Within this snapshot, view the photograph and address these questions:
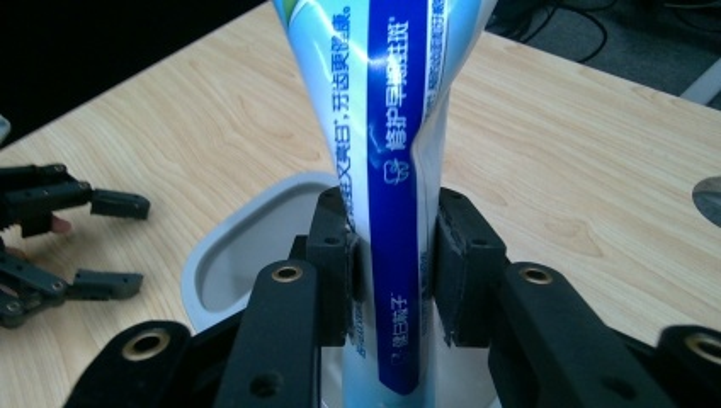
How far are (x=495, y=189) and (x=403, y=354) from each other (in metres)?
0.210

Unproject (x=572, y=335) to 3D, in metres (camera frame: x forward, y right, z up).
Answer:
(0.057, 0.033, -0.021)

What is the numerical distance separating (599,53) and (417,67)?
160.0cm

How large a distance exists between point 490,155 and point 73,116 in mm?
437

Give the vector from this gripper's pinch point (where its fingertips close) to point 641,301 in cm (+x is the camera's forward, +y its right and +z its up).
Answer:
(10.1, 15.6, -4.8)

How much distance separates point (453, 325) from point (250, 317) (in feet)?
0.150

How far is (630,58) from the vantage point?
1.283 m

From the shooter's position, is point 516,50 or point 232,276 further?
point 516,50

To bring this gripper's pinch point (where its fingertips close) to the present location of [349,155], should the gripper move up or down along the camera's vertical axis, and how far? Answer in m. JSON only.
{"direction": "up", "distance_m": 0.019}

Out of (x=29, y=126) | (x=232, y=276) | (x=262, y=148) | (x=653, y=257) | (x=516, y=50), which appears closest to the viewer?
(x=232, y=276)

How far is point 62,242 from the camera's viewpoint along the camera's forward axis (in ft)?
0.992

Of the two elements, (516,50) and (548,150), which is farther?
(516,50)

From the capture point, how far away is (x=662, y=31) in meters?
1.344

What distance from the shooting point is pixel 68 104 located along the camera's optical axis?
1.802 ft

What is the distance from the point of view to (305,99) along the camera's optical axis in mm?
362

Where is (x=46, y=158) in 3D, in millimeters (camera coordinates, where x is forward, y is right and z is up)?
(368, -314, 46)

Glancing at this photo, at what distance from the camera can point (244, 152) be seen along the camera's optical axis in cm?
33.1

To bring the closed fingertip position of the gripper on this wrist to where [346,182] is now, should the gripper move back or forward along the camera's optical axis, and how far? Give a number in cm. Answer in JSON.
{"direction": "back", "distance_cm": 2.9}

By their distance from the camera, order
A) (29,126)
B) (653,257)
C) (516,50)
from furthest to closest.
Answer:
1. (29,126)
2. (516,50)
3. (653,257)

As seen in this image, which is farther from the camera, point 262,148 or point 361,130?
point 262,148

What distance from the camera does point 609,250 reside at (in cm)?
23.4

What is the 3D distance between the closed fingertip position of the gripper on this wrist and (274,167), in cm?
22.1

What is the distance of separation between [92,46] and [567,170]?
623 mm

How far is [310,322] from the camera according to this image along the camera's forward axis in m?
0.061

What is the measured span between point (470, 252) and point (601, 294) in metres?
0.194

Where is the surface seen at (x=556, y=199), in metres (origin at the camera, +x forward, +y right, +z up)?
(0.261, 0.141, 0.004)

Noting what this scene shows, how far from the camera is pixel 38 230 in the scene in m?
0.274
